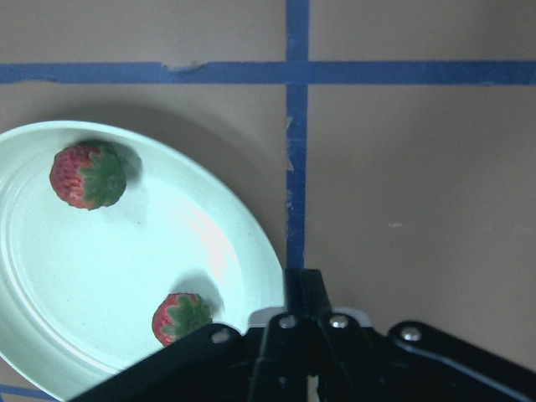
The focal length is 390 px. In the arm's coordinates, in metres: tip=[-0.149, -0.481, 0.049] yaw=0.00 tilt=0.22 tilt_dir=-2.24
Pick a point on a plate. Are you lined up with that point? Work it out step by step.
Plate: pixel (86, 275)
Where the gripper would land: (311, 238)
Offset right in the picture ~ -0.133 m
Offset up in the picture ~ -0.031 m
Picture right, in the arm's axes = (cos(yaw), sin(yaw)) = (cos(0.00), sin(0.00)) = (1.000, 0.000)
Picture up, in the arm's axes = (-sin(yaw), cos(yaw)) = (0.000, 1.000)
Move = offset right * picture right + offset up * picture up = -0.133 * (1.000, 0.000) + (-0.031) * (0.000, 1.000) = (-0.133, -0.031) m
New position = tip + move = (-0.149, -0.481) + (-0.133, -0.031) = (-0.282, -0.512) m
Distance to move = sqrt((-0.133)**2 + (-0.031)**2) = 0.137 m
Lined up (within 0.02 m)? 0.137 >= 0.02, so no
